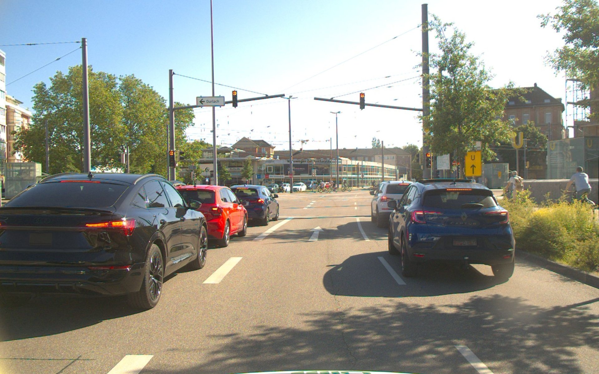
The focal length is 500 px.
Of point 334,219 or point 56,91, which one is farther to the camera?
point 56,91

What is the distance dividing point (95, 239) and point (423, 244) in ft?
15.9

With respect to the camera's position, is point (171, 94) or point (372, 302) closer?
point (372, 302)

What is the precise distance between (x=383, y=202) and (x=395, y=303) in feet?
37.4

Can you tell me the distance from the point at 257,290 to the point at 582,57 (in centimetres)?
676

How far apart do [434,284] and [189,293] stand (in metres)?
3.67

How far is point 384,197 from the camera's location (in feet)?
58.7

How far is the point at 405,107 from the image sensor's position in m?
27.6

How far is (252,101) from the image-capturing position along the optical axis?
88.7 feet

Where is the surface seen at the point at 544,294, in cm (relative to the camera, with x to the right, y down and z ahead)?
(338, 148, 710)

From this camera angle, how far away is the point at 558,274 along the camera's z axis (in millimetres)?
8629

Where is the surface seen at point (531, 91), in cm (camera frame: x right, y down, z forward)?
(818, -316, 1811)

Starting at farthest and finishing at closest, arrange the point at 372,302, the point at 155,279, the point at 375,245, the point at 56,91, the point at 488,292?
the point at 56,91, the point at 375,245, the point at 488,292, the point at 372,302, the point at 155,279

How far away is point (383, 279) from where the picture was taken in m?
8.24

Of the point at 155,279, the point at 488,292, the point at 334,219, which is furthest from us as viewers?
the point at 334,219

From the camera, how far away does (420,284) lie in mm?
7805

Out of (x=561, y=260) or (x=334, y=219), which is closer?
(x=561, y=260)

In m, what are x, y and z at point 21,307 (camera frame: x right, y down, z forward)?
(-3.37, 1.40, 6.01)

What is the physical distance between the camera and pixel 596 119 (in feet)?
26.8

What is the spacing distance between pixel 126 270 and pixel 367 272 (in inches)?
175

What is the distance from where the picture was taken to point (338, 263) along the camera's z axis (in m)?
9.78

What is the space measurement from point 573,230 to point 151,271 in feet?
27.1

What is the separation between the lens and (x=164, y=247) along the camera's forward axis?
658 centimetres
